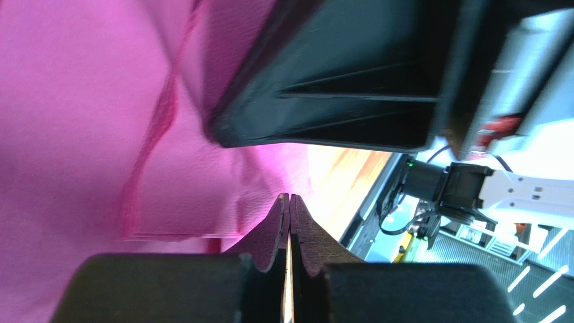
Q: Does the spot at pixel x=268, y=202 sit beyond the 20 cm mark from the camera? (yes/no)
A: No
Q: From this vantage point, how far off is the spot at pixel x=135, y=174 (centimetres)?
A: About 9.9 cm
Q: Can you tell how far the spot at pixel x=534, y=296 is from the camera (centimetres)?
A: About 358.4 cm
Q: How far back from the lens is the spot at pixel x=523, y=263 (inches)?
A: About 153.6 in
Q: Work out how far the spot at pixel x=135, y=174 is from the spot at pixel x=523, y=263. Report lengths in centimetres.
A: About 514.9 cm
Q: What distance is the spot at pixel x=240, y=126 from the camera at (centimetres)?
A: About 10.6 cm
